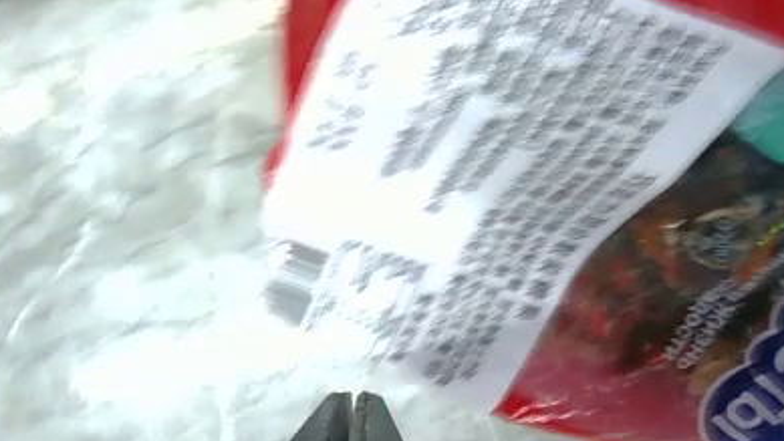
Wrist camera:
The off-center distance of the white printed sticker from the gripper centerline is 1 in to the right.
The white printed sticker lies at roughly 4 in from the camera.
